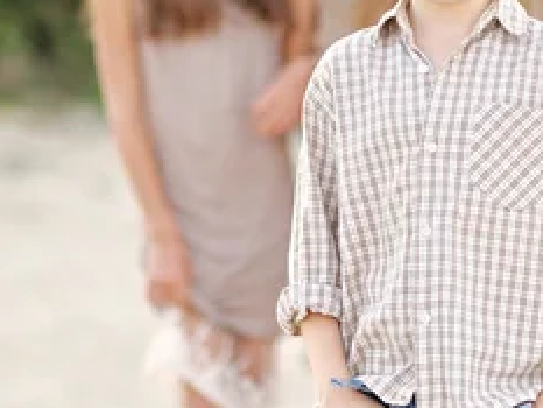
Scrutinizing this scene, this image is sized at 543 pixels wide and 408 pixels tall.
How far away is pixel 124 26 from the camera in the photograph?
3.68 meters

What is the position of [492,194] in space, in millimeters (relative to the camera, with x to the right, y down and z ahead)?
(273, -11, 2220)

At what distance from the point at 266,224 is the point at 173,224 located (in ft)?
0.63

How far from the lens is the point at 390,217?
2.26 m

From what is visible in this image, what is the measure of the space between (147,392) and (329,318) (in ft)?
11.6

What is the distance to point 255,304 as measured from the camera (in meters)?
3.73

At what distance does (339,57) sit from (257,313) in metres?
1.48

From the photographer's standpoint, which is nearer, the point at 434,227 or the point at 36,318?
the point at 434,227

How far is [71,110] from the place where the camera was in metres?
10.4

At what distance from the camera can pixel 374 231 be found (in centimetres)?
228

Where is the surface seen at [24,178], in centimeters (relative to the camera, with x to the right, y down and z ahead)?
(-123, -13, 908)

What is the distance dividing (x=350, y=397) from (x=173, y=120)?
5.17ft

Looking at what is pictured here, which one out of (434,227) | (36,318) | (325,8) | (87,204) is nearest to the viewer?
(434,227)

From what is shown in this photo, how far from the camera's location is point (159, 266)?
3.70 meters

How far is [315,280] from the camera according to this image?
231 centimetres

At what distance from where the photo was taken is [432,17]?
7.54ft

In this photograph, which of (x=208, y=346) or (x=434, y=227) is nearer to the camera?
(x=434, y=227)

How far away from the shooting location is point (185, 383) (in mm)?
3778

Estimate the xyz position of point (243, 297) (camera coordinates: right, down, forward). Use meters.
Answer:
(-0.06, 0.19, 3.73)

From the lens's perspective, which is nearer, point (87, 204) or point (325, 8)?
point (325, 8)

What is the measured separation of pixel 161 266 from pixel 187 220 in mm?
118

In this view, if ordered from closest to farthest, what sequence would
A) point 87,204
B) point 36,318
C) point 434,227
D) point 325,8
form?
point 434,227, point 325,8, point 36,318, point 87,204

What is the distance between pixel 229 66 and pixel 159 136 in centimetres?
21
